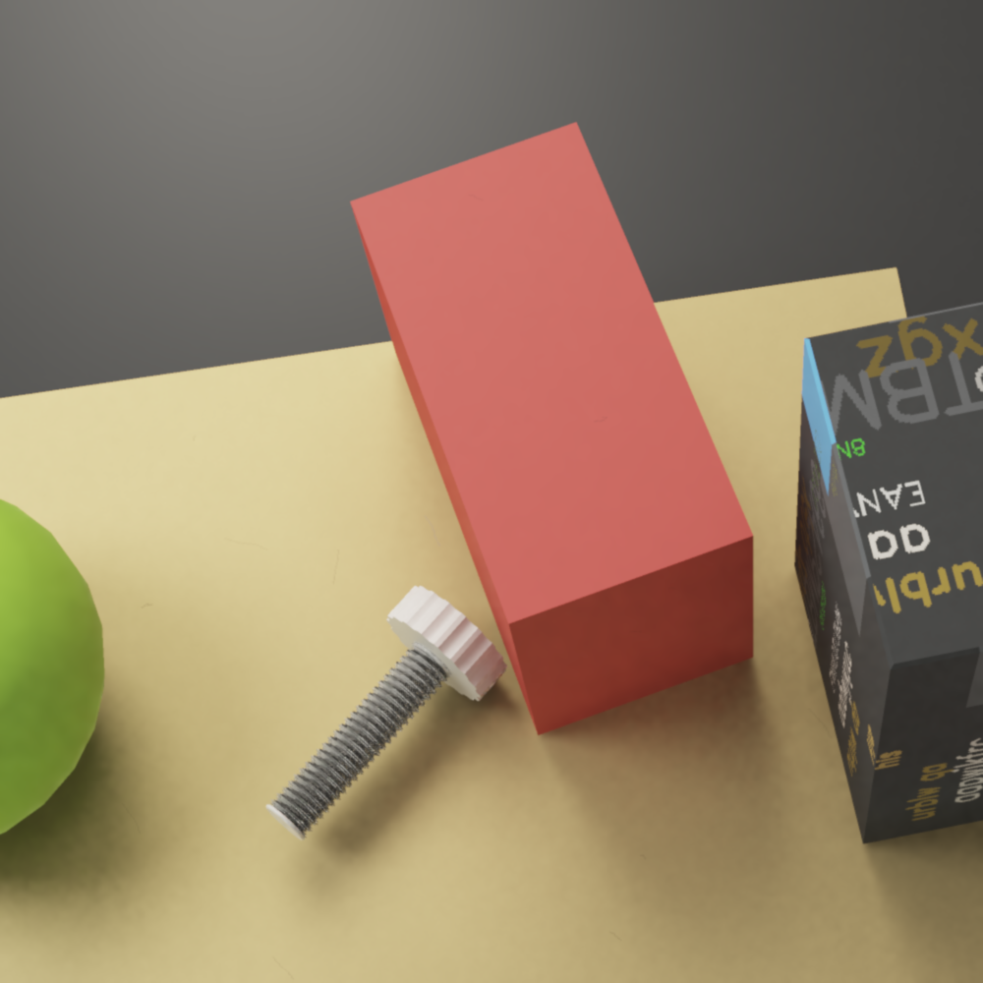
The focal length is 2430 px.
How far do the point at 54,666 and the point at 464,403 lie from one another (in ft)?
0.344

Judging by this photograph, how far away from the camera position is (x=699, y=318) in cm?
60.3

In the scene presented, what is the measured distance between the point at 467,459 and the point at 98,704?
0.348ft

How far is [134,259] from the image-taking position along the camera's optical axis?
62.7cm

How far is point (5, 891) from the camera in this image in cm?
56.2

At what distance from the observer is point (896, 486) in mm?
451

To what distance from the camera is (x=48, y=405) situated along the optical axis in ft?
2.007

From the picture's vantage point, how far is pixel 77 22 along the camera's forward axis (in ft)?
2.161

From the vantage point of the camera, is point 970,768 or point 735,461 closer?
point 970,768

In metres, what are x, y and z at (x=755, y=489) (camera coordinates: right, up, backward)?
(0.063, 0.001, -0.584)

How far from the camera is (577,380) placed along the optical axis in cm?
51.7

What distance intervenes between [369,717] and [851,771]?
10.9cm

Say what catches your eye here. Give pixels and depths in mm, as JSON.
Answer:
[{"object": "block", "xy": [561, 428], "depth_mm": 513}]

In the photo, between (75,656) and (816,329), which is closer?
(75,656)

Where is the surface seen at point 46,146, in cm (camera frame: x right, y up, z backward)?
(-11.8, 9.1, -64.4)

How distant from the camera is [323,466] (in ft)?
1.960

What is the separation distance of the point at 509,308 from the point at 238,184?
0.135 m
